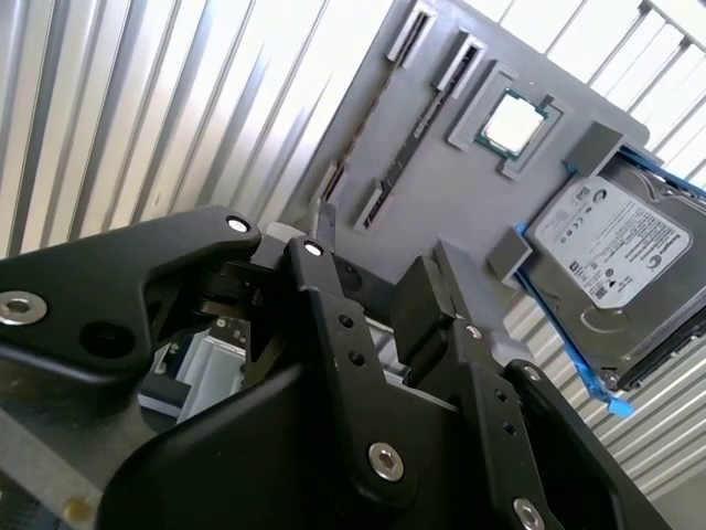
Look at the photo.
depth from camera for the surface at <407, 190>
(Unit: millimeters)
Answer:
It's 327 millimeters away.
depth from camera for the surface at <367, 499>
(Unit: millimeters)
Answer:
It's 56 millimeters away.
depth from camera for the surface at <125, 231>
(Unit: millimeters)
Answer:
It's 83 millimeters away.
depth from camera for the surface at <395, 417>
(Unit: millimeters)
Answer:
It's 71 millimeters away.
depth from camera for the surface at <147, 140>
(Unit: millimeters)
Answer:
It's 312 millimeters away.
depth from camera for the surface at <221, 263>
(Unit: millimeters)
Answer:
It's 99 millimeters away.
